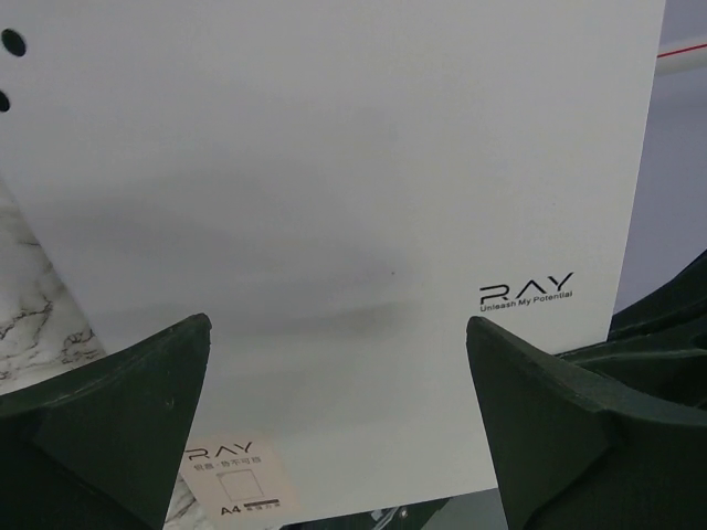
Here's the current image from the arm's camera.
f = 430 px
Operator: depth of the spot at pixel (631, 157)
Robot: 0.154 m
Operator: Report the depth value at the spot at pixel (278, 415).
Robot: 0.219 m
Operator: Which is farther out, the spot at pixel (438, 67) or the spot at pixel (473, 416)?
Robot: the spot at pixel (473, 416)
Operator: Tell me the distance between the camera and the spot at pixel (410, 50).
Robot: 0.133 m
